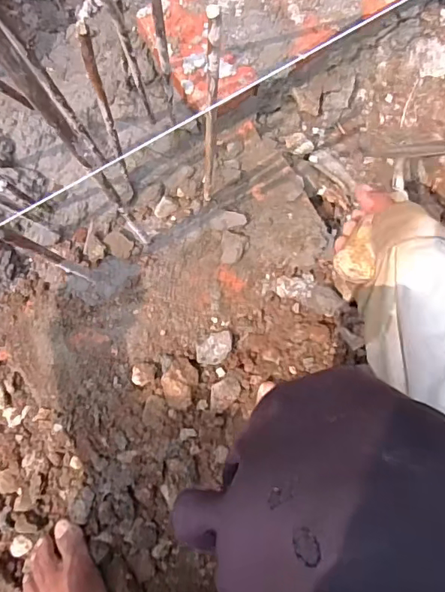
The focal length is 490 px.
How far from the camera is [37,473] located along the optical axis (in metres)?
0.624

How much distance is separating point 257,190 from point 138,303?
206 mm

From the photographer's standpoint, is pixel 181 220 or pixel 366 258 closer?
pixel 366 258

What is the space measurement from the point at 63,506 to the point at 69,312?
0.224 m

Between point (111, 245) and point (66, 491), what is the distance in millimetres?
297

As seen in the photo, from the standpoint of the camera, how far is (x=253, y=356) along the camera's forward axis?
2.025 ft

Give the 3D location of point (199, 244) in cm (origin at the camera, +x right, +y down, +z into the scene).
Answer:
(-3.0, -6.8, 61.3)

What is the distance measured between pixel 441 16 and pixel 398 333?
50.0 centimetres

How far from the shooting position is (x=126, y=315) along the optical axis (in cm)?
60.6

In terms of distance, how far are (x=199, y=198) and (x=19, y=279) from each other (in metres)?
0.246

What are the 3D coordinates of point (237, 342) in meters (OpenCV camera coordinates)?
(0.015, 0.051, 0.619)

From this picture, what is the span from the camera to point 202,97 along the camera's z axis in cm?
54.1

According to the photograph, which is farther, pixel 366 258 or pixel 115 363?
pixel 115 363

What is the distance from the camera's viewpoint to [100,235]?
1.968 feet

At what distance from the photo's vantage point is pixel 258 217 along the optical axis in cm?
61.0

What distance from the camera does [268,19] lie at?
1.772ft

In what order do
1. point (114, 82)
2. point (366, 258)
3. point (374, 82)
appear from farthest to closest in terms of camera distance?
point (374, 82)
point (114, 82)
point (366, 258)

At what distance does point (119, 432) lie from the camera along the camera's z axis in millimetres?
605

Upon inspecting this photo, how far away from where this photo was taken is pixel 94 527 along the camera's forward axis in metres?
0.600

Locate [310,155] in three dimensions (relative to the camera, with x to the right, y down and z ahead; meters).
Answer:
(0.115, -0.190, 0.640)

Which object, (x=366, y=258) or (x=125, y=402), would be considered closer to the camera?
(x=366, y=258)

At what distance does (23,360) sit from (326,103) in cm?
51.6

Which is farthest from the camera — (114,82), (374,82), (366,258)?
(374,82)
